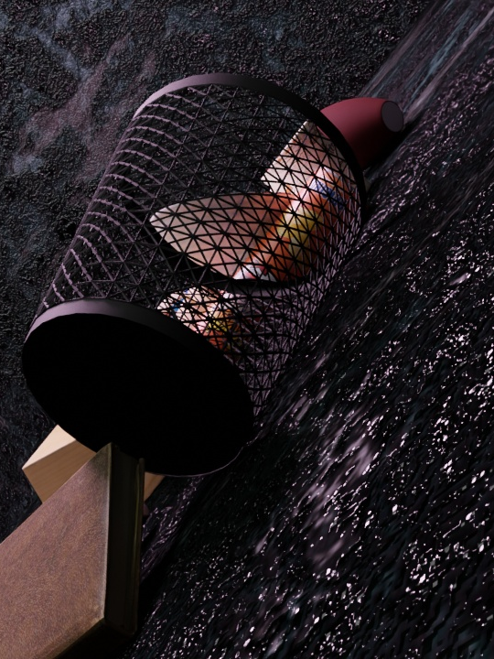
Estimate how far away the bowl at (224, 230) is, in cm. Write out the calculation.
Edges: (149, 217), (279, 216)
Actual size parallel to the image plane ≈ 13.7 cm
Apparent size = √((279 − 149)² + (217 − 216)²) = 130 px
Focal length ≈ 840 px
Distance from the camera = focal length × actual size ÷ apparent size = 840 × 13.7 ÷ 130 = 88.5 cm
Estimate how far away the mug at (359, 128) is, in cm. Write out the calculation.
Edges: (339, 101), (381, 160)
Actual size parallel to the image plane ≈ 8.5 cm
Apparent size = √((381 − 339)² + (160 − 101)²) = 72 px
Distance from the camera = focal length × actual size ÷ apparent size = 840 × 8.5 ÷ 72 = 99.2 cm
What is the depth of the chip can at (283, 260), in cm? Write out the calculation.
Edges: (330, 168), (214, 345)
Actual size parallel to the image plane ≈ 20.7 cm
Apparent size = √((330 − 214)² + (345 − 168)²) = 212 px
Distance from the camera = focal length × actual size ÷ apparent size = 840 × 20.7 ÷ 212 = 82.0 cm
